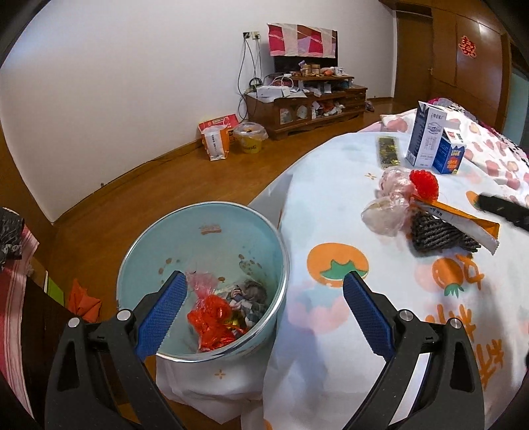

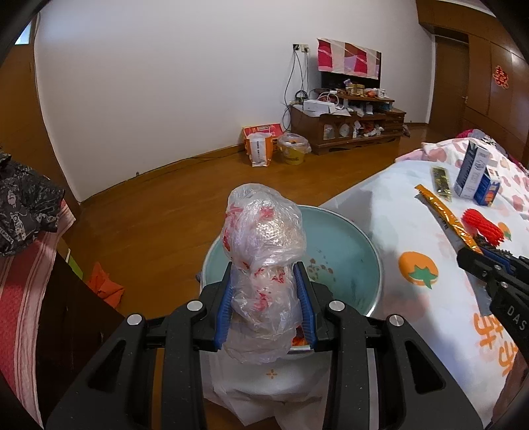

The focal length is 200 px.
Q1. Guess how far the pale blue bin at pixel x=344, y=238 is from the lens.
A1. Around 29.4 centimetres.

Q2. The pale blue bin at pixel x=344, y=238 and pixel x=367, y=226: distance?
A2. The distance is about 4.1 centimetres.

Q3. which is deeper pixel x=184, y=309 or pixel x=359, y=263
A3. The more distant is pixel x=359, y=263.

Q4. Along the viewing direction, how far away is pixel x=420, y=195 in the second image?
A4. Maybe 30.5 centimetres.

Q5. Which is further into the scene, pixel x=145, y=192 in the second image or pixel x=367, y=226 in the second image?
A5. Pixel x=145, y=192 in the second image, I'd say.

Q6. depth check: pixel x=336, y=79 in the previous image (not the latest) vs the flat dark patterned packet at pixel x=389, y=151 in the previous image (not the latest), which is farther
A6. Pixel x=336, y=79 in the previous image (not the latest) lies farther out.

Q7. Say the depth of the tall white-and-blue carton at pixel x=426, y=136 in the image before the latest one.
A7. It's 27.1 centimetres away.

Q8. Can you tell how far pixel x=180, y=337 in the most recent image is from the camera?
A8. About 5.6 centimetres from the camera.

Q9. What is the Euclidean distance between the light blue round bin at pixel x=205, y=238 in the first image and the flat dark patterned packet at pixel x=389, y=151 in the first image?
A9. 38.1 centimetres

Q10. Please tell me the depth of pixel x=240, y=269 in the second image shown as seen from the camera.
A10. Pixel x=240, y=269 in the second image shown sits about 10.9 centimetres away.

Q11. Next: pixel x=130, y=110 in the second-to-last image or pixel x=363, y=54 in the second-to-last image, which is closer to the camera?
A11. It's pixel x=130, y=110 in the second-to-last image.

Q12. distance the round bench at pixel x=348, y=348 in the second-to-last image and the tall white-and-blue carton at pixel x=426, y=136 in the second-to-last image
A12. The distance is about 37.9 centimetres.

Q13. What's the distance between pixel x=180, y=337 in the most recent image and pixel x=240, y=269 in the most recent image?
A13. Approximately 5.7 centimetres.

